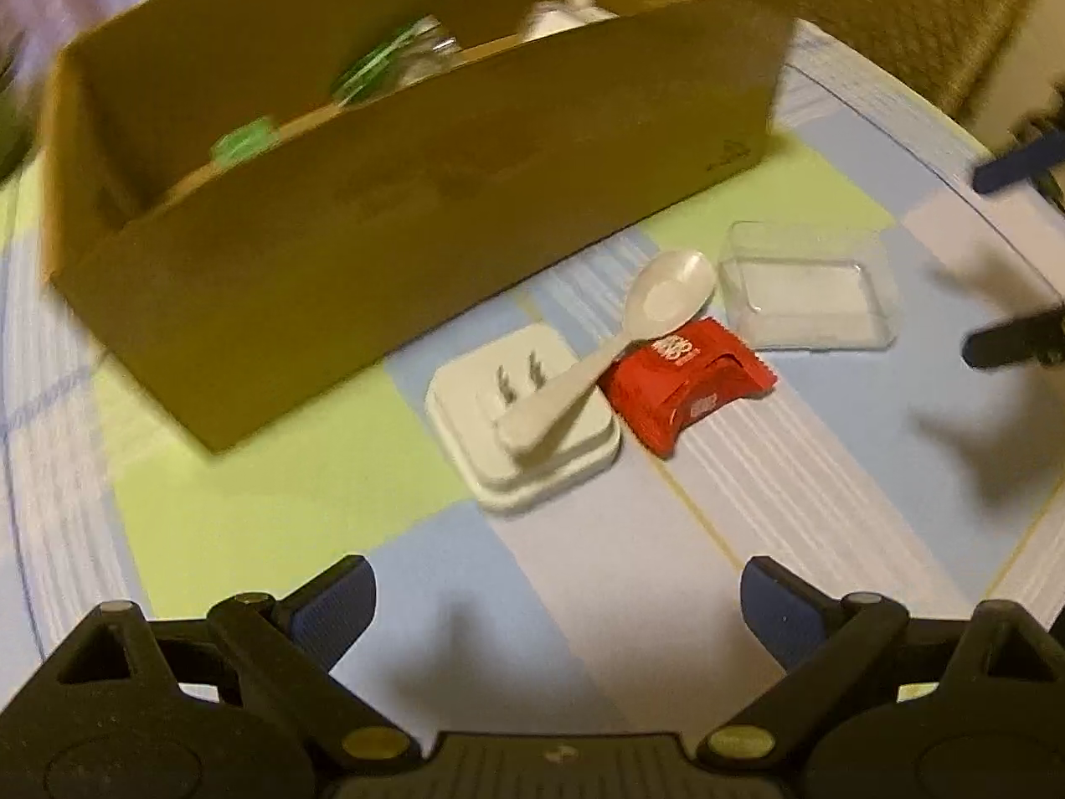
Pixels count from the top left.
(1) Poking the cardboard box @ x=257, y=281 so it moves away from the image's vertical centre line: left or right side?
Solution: right
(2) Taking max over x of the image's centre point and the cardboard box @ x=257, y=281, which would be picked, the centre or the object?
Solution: the centre
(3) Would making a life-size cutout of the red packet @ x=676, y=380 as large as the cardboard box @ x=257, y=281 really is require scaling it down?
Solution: no
